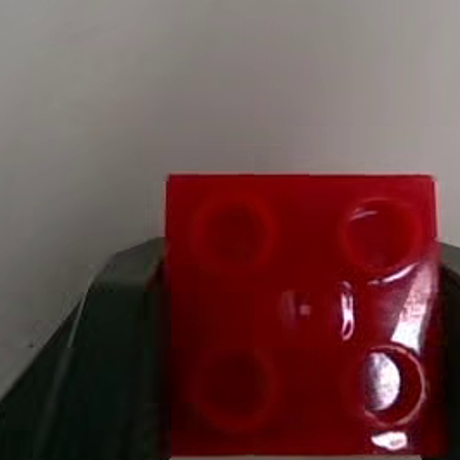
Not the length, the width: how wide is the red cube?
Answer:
about 3 centimeters
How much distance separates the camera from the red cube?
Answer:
about 8 centimeters
